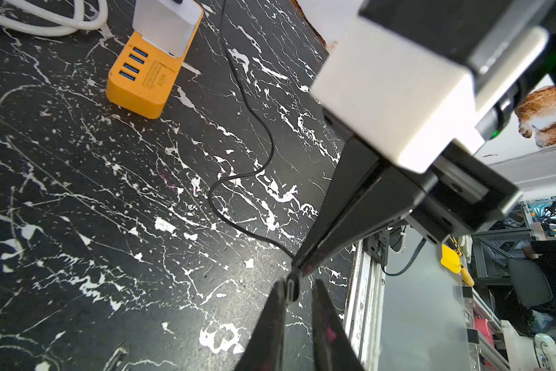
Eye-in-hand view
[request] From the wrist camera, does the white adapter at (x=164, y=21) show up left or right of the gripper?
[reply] Left.
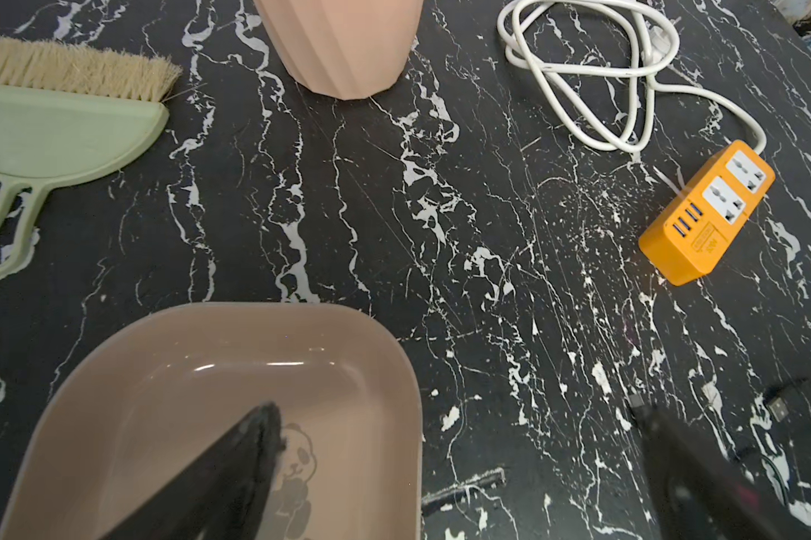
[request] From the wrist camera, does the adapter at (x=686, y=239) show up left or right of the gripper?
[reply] Right.
